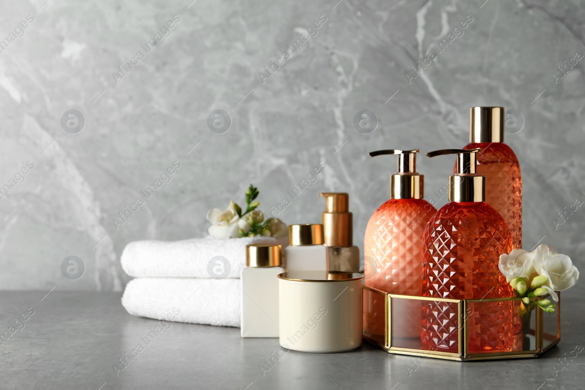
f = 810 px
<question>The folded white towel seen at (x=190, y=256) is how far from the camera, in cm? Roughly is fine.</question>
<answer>Roughly 90 cm from the viewpoint.</answer>
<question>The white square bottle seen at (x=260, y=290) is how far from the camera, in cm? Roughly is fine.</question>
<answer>Roughly 83 cm from the viewpoint.</answer>
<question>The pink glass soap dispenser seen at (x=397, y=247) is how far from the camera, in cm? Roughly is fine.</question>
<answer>Roughly 81 cm from the viewpoint.</answer>
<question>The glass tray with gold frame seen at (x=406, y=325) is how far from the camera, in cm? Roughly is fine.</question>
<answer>Roughly 78 cm from the viewpoint.</answer>
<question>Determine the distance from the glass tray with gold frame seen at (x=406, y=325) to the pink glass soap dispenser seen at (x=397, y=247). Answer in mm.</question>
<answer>My estimate is 79 mm.</answer>
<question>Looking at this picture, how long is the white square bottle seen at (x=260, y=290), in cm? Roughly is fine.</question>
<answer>Estimated 9 cm.</answer>
